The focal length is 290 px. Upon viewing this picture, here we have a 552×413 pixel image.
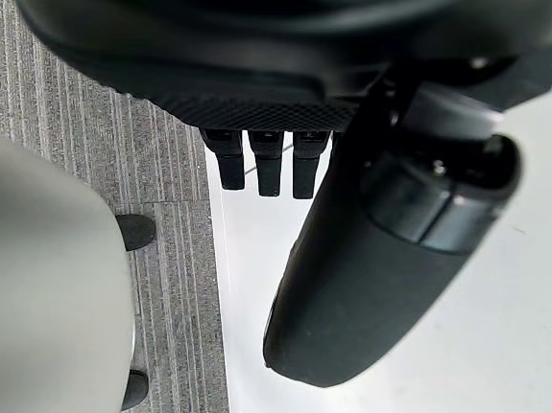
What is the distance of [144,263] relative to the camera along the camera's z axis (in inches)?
23.02

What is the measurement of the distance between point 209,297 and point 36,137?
0.44 meters

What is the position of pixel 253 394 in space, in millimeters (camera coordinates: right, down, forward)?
(-36, 315, 474)

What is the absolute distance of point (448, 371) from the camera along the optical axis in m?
0.15

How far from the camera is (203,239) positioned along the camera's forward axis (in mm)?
636

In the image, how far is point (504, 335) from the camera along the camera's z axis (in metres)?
0.13

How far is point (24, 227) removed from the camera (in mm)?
118

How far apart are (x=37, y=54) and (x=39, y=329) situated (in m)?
0.64

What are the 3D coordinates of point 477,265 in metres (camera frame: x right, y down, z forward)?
(0.100, 0.030, 0.137)

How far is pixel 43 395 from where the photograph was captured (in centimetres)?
9.5

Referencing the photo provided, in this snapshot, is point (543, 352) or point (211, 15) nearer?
point (211, 15)

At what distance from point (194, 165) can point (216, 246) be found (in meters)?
0.18

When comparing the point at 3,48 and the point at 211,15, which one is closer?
the point at 211,15

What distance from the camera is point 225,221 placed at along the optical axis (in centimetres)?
54.8

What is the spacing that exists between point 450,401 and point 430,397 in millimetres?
14

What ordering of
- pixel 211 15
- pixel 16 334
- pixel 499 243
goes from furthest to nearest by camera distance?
pixel 499 243
pixel 16 334
pixel 211 15

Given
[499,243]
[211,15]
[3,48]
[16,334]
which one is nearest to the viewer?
[211,15]

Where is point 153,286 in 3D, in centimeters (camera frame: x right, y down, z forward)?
(-24.7, 16.4, 58.8)

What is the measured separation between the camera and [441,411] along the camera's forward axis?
16.0 cm

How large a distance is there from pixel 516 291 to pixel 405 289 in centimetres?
11.4

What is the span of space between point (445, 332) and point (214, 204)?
517 millimetres

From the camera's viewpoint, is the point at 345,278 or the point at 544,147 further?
the point at 544,147

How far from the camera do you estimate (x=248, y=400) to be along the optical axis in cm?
50.7
